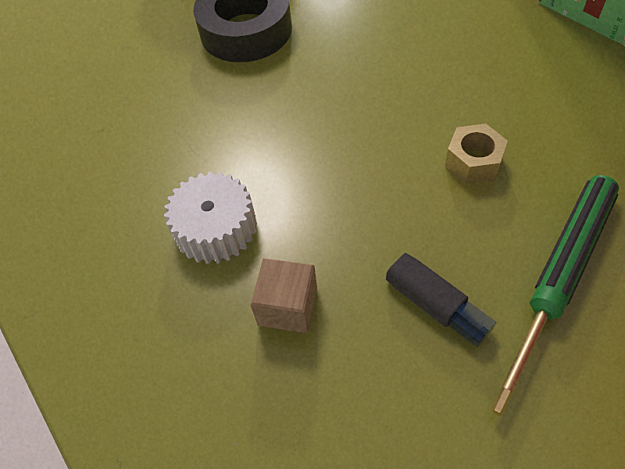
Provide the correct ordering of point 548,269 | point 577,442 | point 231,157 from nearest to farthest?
point 577,442 < point 548,269 < point 231,157

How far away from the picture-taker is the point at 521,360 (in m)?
0.239

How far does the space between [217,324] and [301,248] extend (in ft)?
0.173

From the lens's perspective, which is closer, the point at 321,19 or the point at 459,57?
the point at 459,57

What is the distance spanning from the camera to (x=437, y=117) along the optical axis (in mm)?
324

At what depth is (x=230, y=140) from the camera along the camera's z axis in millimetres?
325

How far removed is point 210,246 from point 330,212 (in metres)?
0.062

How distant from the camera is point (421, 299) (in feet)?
0.839

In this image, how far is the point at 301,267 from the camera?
25.4cm

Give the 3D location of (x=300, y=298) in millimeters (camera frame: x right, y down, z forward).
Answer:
(-5, 26, 246)

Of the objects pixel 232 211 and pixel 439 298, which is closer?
pixel 439 298

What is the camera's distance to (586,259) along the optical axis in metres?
0.261

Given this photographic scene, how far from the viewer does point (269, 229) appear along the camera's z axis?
0.958 ft

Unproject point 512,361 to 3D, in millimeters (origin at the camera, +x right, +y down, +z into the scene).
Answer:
(83, 52, 249)

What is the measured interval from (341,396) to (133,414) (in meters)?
0.086

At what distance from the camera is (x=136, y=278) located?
11.11 inches

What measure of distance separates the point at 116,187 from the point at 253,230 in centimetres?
8.1

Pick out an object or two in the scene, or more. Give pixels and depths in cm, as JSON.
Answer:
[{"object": "screwdriver", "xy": [563, 270], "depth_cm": 25.4}, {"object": "cube", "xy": [284, 295], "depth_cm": 24.7}]
